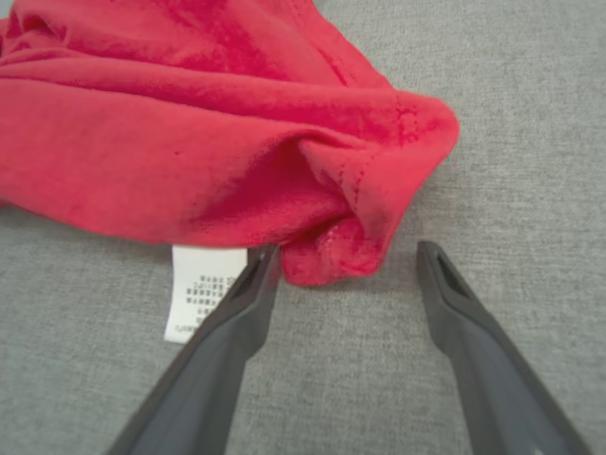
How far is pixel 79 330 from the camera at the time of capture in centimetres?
13.1

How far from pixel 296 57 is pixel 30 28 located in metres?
0.131

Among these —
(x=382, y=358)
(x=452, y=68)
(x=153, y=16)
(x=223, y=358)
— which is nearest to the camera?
(x=223, y=358)

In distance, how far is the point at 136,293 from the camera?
131 mm

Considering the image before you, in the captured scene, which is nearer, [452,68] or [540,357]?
[540,357]

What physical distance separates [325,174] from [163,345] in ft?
0.259

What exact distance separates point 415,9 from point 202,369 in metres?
0.209

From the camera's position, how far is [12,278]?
15.5cm

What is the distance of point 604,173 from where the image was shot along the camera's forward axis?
0.101 metres

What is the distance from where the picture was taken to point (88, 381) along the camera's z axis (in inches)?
4.73

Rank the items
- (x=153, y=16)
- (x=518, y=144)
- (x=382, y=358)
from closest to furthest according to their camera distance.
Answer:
(x=382, y=358) < (x=518, y=144) < (x=153, y=16)

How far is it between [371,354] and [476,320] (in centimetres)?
3.3

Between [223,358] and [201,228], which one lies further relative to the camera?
[201,228]

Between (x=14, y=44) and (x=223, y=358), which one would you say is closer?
(x=223, y=358)

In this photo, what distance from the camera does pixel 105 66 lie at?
0.437 feet

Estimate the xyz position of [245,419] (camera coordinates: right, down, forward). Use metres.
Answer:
(-0.016, 0.054, 0.099)

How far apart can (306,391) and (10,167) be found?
0.125 metres

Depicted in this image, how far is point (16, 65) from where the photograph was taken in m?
0.146

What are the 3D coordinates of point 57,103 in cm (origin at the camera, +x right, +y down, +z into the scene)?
(-8.4, -4.3, 12.3)

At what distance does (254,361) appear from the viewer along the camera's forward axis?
105 mm

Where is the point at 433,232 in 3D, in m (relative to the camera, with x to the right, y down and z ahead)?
(0.042, 0.002, 0.108)

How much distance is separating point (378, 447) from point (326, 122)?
9.4cm

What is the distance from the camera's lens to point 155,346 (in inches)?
4.65
